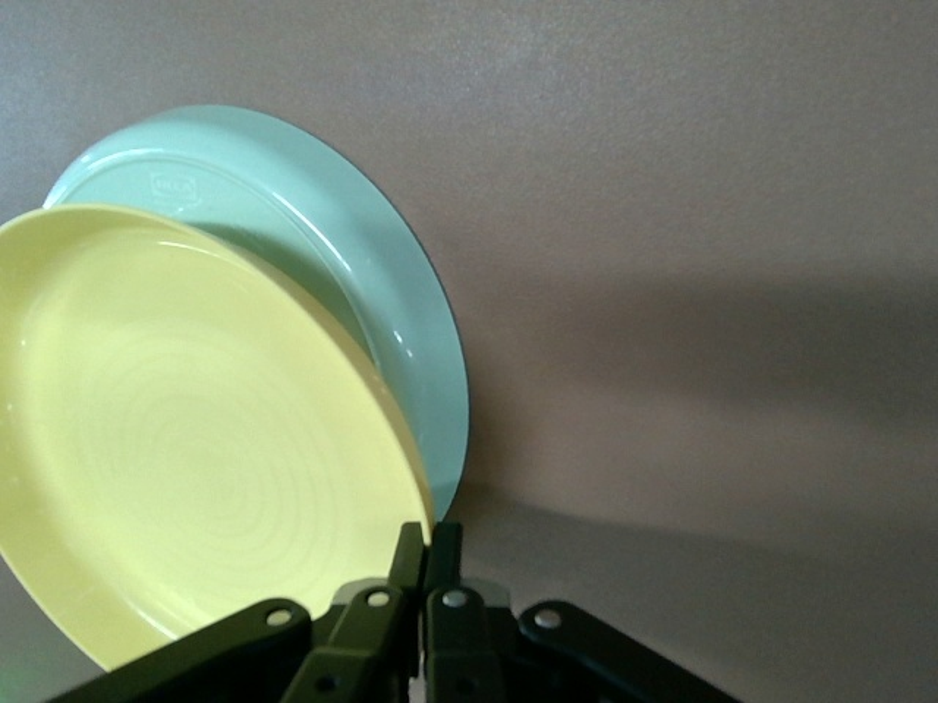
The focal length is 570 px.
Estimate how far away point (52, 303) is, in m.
0.186
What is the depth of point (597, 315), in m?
0.158
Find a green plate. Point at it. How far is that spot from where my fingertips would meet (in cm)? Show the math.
Where the fingertips would meet: pixel (435, 560), depth ≈ 16.4 cm
Green plate: pixel (351, 236), depth ≈ 16.8 cm
Forward = object depth − fingertip depth = 16.8 − 16.4 = 0.4 cm
Right of the fingertips ≈ -2.5 cm
Down from the fingertips ≈ -9.4 cm
Straight-line distance = √(forward² + right² + down²) = √(0.4² + (-2.5)² + (-9.4)²) = 9.7 cm
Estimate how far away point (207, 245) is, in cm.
15.0
